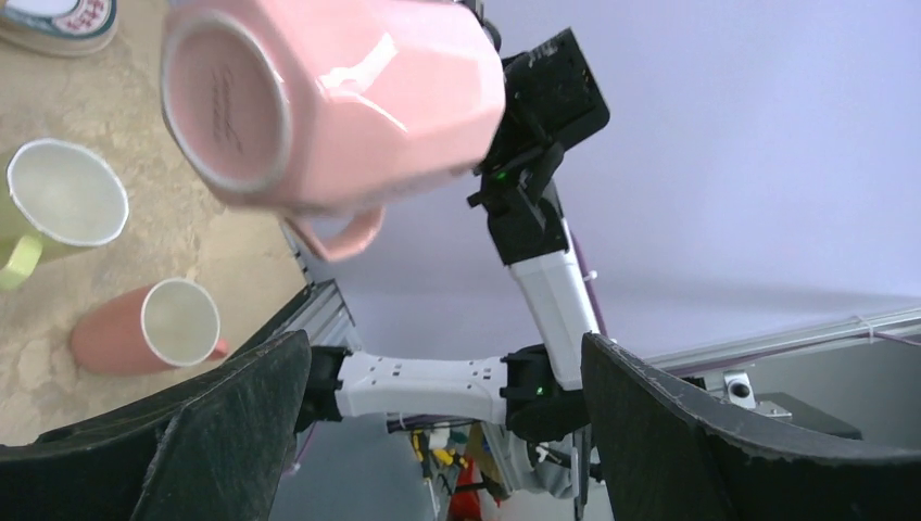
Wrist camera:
Tapping the cup at pixel (158, 317) on its right edge sends it which way, away from the centre or toward the centre of the image?
Away from the centre
Swiping on a touchscreen showing this image from the pink mug at pixel (333, 97) straight over to the cup at pixel (158, 317), would the swipe go left or right?
Left
